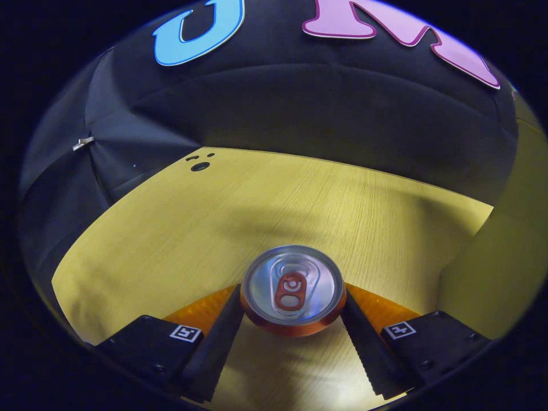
For this image, determine the depth of the spot at pixel x=302, y=299.
0.086 m
What is the Euclidean distance between the spot at pixel x=393, y=162 and the spot at pixel x=217, y=192?
0.383 m
Estimate the distance between the camera and the spot at pixel x=170, y=170.
0.501 m
Which is further into the scene, the spot at pixel x=270, y=306 or the spot at pixel x=317, y=198?
the spot at pixel x=317, y=198
How far away does the spot at pixel x=217, y=192 sit from the point where this was shot?
0.362 m
Give me the depth of the spot at pixel x=438, y=267.
0.164 m
Please tell me the depth of the spot at pixel x=393, y=162 as seen from the camera.
0.335 m
Give me the direct distance from the spot at pixel x=317, y=198 to the spot at pixel x=170, y=170.
0.454 m
